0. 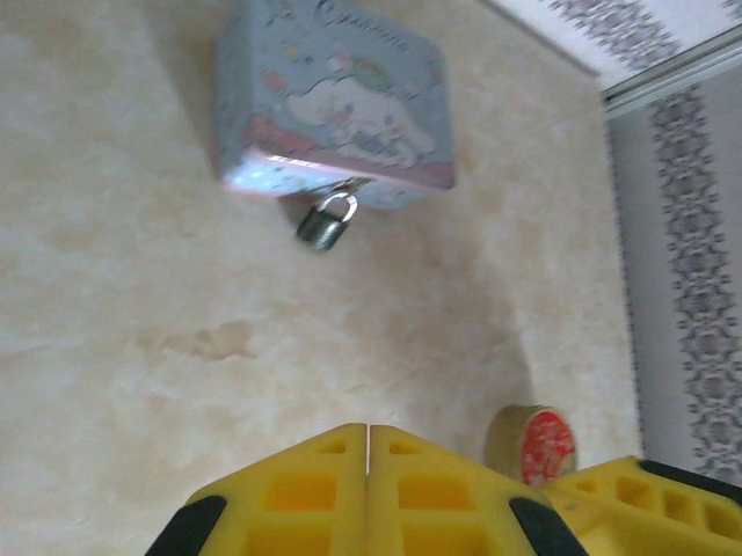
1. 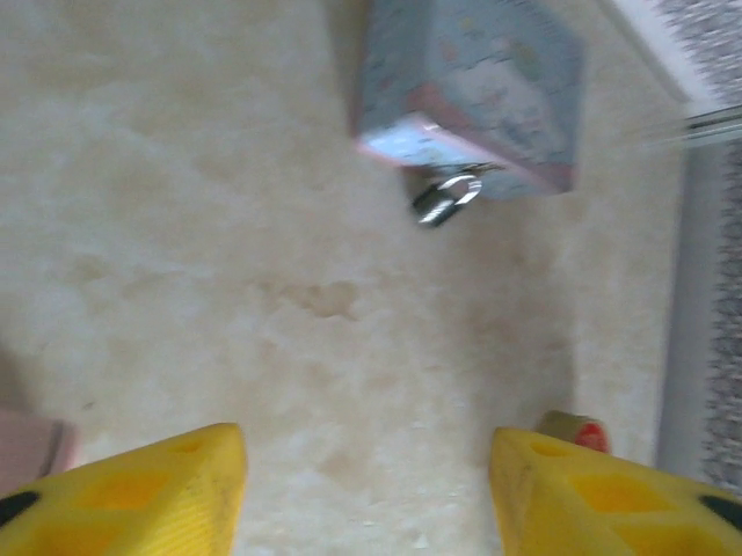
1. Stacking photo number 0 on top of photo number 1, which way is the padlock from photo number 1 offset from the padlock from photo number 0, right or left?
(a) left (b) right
(b) right
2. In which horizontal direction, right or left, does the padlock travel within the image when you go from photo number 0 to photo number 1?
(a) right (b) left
(a) right
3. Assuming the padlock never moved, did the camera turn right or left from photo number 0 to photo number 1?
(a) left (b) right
(a) left
